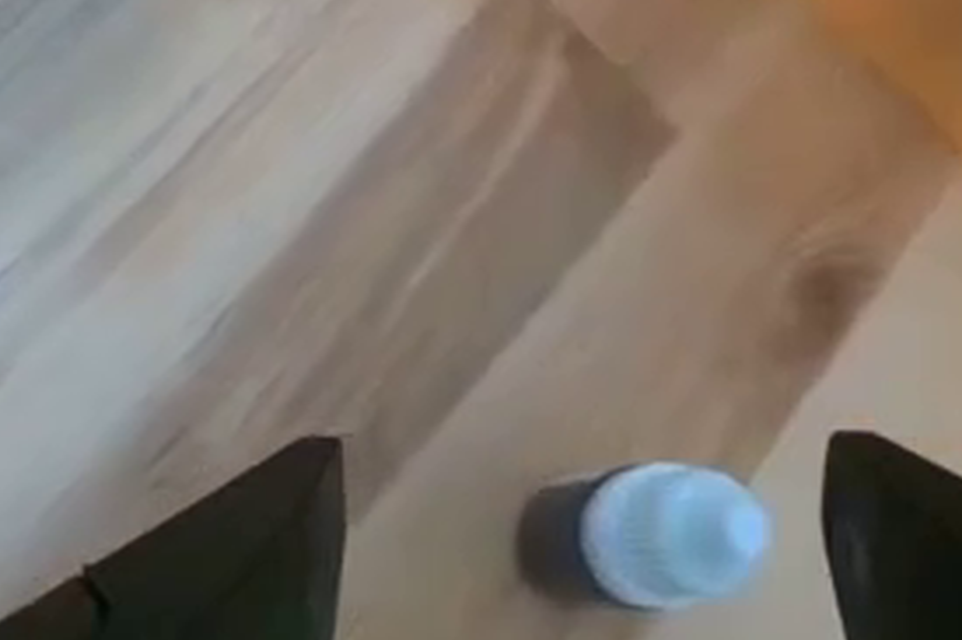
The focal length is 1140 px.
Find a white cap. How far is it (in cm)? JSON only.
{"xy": [673, 515], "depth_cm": 13.0}
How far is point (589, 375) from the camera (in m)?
0.174
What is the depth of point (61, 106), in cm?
15.8
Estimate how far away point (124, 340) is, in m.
0.154
